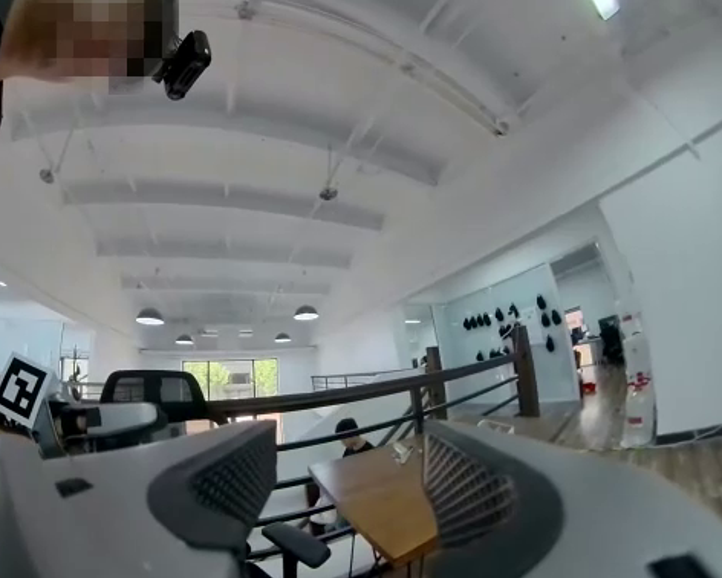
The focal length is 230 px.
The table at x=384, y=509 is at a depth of 44.7 cm.
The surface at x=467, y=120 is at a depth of 233.0 cm.
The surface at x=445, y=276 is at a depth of 309.5 cm.
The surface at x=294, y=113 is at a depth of 216.6 cm.
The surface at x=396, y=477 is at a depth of 61.9 cm.
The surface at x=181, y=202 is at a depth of 274.7 cm.
